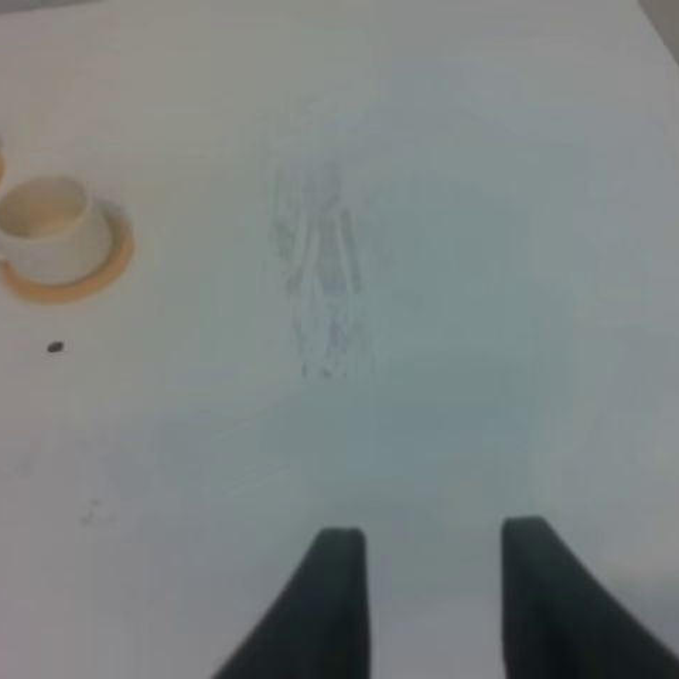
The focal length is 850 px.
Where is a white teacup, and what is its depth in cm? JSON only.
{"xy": [34, 218], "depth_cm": 47.8}
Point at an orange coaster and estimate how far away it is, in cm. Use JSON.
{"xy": [38, 293], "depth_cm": 47.0}
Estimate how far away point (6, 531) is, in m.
0.386
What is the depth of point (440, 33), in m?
0.628
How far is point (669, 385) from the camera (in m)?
0.426
